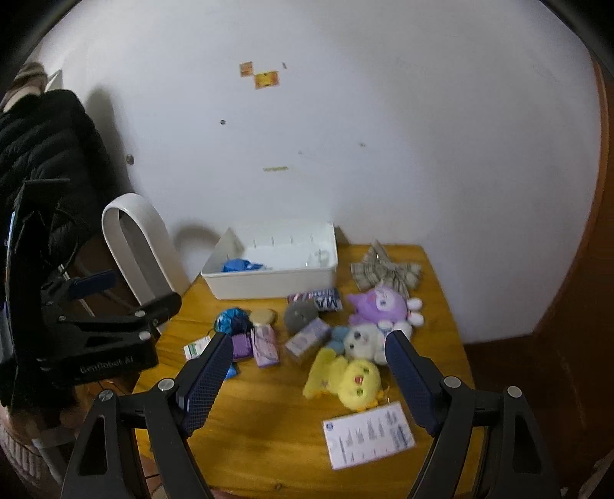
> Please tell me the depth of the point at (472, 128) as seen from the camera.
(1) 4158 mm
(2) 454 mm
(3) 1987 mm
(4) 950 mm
2
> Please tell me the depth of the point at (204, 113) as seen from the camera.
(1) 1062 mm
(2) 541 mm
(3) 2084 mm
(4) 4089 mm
2
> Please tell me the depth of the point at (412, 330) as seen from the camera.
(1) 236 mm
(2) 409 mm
2
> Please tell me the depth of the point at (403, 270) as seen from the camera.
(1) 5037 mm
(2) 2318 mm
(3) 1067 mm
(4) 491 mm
4
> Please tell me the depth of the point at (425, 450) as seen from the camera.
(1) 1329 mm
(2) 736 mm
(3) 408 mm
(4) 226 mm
4
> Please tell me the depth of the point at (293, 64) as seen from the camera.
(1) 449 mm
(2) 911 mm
1
